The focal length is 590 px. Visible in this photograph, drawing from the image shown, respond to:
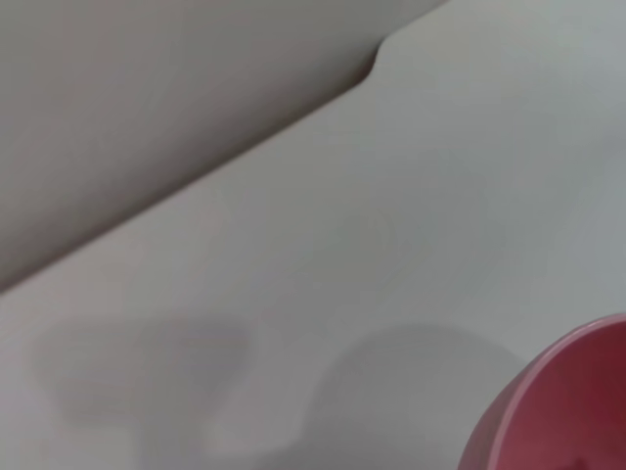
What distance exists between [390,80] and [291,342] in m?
0.22

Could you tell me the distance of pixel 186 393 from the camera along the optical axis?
0.30 metres

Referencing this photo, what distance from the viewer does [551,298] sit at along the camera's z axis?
13.72 inches

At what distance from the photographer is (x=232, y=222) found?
35.8cm

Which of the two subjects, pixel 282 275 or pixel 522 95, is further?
pixel 522 95

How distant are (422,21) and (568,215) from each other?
7.77 inches

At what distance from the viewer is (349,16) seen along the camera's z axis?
1.338ft

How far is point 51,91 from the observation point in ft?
0.92

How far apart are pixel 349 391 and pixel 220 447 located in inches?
2.75

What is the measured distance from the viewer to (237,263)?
0.34 m

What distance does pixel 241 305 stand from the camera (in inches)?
12.93

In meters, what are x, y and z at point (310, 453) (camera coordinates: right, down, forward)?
(0.002, 0.104, 0.289)

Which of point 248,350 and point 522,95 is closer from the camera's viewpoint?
point 248,350

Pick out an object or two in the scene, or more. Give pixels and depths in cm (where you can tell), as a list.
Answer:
- notch (372, 66): 47.8 cm
- pink bowl (572, 412)

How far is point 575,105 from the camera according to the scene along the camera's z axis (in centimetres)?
43.7

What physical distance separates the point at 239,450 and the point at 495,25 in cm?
37.9

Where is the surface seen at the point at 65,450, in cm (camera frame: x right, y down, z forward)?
(-11.2, 9.9, 28.0)

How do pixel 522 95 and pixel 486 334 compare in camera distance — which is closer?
pixel 486 334
